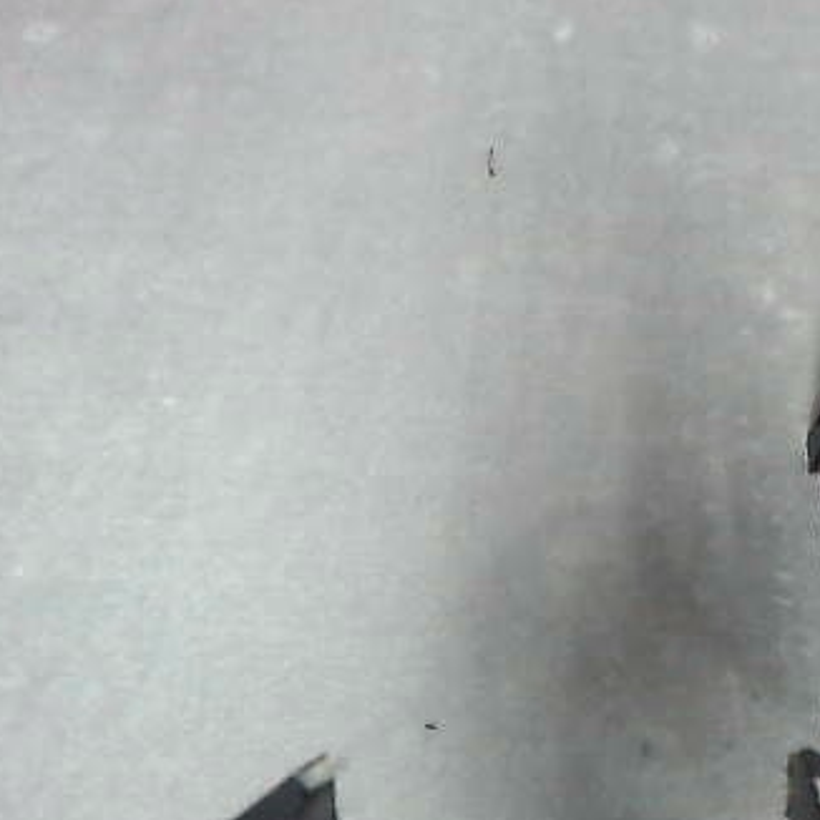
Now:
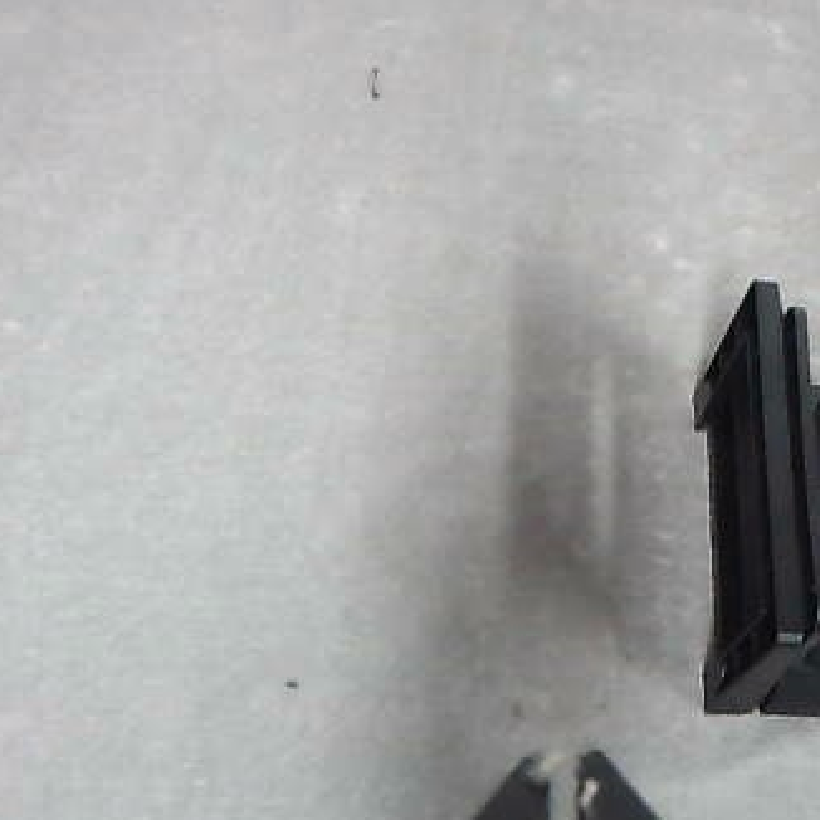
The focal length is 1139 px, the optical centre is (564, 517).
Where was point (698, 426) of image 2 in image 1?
[812, 468]
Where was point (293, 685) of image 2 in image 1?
[432, 727]
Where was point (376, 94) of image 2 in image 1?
[493, 172]
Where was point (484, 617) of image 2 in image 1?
[610, 659]
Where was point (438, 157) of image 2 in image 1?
[552, 226]
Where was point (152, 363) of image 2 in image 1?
[295, 430]
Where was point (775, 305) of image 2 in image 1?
out of view
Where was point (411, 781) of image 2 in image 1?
[546, 818]
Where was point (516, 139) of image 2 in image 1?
[625, 205]
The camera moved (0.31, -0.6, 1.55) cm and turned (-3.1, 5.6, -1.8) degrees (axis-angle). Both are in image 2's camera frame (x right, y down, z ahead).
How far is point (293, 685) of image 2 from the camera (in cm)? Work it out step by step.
Same point in image 1: (432, 727)
Lens distortion: small
With the camera's turn undone = (432, 727) rotated by (3.1, -5.6, 1.8) degrees = (313, 661)
Shift in y = 661 - 685 = -24 px
Pixels from centre = 661 - 517 = 144 px
Depth = (focal length * move down - pixels from centre * move ahead) / shift = (1139 * (-0.6) - 144 * 1.55) / (-24) = (-683.4 - 223.2) / (-24) = -906.6 / (-24) = 37.8 cm
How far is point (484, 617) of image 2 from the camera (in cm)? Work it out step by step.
Same point in image 1: (610, 659)
Lens distortion: small
With the camera's turn undone = (610, 659) rotated by (3.1, -5.6, 1.8) degrees = (495, 596)
Shift in y = 596 - 617 = -21 px
Pixels from centre = 596 - 517 = 79 px
Depth = (focal length * move down - pixels from centre * move ahead) / shift = (1139 * (-0.6) - 79 * 1.55) / (-21) = (-683.4 - 122.45) / (-21) = -805.85 / (-21) = 38.4 cm
